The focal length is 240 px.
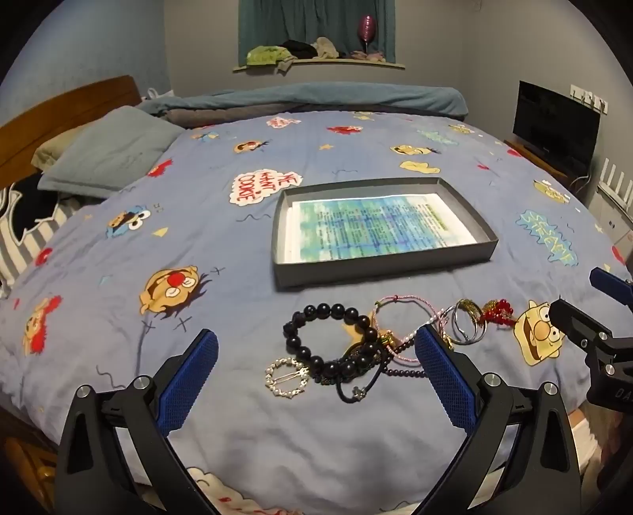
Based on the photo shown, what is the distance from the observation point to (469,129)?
2.831ft

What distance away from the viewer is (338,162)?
549mm

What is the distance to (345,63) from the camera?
67.13 inches

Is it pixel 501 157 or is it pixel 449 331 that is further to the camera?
pixel 501 157

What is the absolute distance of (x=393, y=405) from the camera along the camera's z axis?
0.18 m

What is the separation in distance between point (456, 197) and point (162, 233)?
0.52m

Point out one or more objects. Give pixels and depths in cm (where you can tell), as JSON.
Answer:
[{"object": "shallow grey box", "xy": [379, 265], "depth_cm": 26.7}, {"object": "blue cartoon sheet", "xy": [118, 277], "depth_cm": 29.9}, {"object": "pearl ring clip", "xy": [285, 376]}, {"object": "folded blanket", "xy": [316, 99], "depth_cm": 102.2}, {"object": "black bead bracelet", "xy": [332, 337]}]

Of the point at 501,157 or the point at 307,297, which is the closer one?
the point at 307,297

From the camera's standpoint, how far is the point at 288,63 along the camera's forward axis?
5.371ft

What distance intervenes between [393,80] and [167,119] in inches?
80.15

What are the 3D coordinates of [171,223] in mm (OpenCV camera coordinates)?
(-272, -72, 397)

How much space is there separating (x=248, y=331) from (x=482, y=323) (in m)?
0.26

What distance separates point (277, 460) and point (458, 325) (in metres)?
0.22

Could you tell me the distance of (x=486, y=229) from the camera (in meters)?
0.29

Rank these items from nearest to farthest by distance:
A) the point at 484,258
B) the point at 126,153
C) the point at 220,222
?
the point at 484,258
the point at 220,222
the point at 126,153

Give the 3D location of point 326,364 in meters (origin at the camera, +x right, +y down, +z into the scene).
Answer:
(0.010, 0.093, 0.207)

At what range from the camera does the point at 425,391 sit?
189mm

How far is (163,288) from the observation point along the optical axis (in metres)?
0.28
